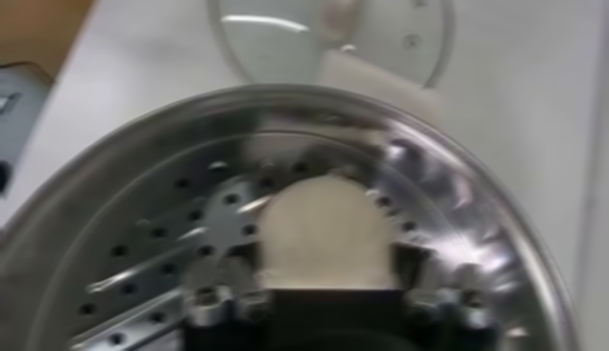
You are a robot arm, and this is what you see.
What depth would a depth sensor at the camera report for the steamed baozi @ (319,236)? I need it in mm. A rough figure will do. Close to 219 mm.
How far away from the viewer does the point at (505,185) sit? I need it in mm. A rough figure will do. The point at (505,185) sits about 459 mm away.
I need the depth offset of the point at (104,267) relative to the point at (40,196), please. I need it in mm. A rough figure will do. Around 66 mm, I think.
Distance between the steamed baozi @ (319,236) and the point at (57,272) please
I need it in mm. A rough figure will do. Just about 147 mm.
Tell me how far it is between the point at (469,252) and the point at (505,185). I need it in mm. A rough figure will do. They're about 247 mm apart.
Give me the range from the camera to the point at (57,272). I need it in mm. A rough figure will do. Somewhere near 225 mm.
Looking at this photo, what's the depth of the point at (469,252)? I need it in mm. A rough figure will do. Approximately 251 mm.
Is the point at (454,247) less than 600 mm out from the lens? yes
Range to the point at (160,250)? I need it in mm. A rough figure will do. Around 249 mm.
